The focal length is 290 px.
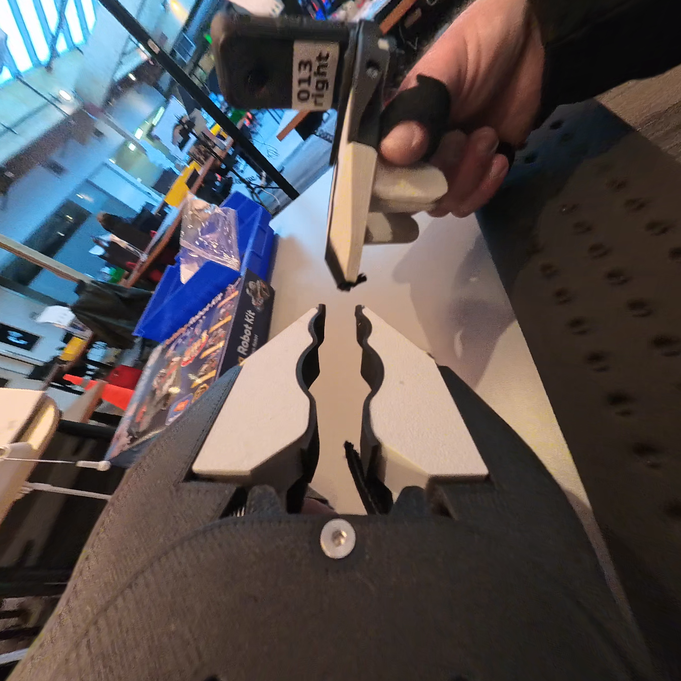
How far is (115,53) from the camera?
4.732 meters

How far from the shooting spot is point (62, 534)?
986 mm

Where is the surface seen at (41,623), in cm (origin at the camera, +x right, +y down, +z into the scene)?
(-220.8, 209.0, 210.9)

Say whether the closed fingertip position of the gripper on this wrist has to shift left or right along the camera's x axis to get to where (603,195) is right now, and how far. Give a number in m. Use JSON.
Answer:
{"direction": "right", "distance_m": 0.158}

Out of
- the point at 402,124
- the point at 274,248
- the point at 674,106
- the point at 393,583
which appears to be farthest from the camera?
the point at 274,248

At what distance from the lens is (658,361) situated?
124 mm

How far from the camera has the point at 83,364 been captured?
3606 mm

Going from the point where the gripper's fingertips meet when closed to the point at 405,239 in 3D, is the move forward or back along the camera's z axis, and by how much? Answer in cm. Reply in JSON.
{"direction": "forward", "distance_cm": 3.1}

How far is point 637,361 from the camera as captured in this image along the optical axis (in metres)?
0.128

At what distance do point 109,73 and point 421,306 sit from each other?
7683 mm

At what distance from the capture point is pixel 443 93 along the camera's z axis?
0.471 feet

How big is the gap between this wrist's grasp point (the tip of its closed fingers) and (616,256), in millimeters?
150

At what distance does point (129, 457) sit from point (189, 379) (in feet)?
0.647

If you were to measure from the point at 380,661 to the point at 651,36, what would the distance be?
11.24 inches

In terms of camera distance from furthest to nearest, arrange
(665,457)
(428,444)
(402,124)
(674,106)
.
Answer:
(674,106), (402,124), (665,457), (428,444)

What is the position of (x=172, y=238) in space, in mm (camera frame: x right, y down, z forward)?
(-1248, -761, 2124)

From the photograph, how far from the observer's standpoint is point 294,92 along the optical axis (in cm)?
19.7

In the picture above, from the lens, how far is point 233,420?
0.076m

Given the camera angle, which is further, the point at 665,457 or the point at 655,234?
the point at 655,234

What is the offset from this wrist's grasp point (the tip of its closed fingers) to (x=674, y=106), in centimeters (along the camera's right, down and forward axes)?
(24.1, -15.3, 5.4)

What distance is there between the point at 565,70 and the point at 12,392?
58.5 cm

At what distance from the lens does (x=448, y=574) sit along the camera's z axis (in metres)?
0.045

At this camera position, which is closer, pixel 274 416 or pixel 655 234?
pixel 274 416

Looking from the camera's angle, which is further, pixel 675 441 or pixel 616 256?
pixel 616 256

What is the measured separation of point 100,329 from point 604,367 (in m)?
4.035

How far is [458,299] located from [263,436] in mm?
203

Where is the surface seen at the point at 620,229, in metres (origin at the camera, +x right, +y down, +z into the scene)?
(0.154, -0.061, 0.157)
